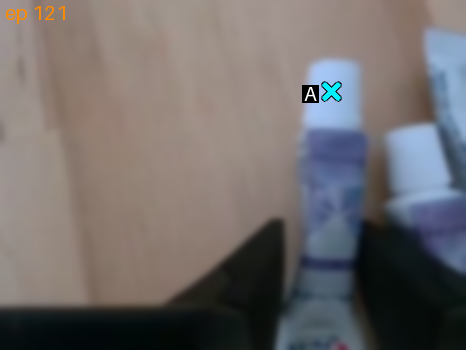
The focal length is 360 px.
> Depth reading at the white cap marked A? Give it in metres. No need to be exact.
0.09
